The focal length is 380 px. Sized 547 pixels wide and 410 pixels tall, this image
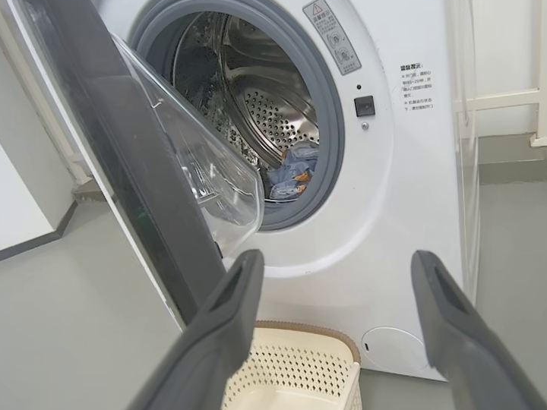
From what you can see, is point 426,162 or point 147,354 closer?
point 426,162

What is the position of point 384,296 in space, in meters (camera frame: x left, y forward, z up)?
(-0.150, 0.489, -0.125)

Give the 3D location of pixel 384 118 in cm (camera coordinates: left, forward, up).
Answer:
(-11.8, 38.2, 9.1)

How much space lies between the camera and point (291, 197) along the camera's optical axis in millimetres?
594

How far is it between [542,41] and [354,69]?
29.52 inches

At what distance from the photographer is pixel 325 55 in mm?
383

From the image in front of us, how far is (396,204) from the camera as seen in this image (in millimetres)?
412

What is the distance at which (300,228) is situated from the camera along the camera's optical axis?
529mm

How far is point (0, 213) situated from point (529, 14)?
74.41 inches

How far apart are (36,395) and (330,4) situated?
0.93 meters

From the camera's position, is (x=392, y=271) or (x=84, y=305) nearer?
(x=392, y=271)

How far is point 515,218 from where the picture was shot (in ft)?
2.80

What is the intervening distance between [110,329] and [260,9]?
848 mm

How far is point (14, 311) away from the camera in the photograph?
1.19 metres

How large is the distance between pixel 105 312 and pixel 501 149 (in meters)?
1.16

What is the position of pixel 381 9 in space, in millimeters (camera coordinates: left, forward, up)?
(-96, 322, 177)

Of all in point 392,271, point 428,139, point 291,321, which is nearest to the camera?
point 428,139

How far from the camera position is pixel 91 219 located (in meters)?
1.81

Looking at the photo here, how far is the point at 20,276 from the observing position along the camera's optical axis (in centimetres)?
142.8

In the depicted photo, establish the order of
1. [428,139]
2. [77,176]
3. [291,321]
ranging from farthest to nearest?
[77,176] > [291,321] > [428,139]

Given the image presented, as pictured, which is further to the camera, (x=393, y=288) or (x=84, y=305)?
(x=84, y=305)

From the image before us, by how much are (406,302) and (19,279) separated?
1413 millimetres

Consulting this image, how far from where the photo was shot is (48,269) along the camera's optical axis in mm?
1404
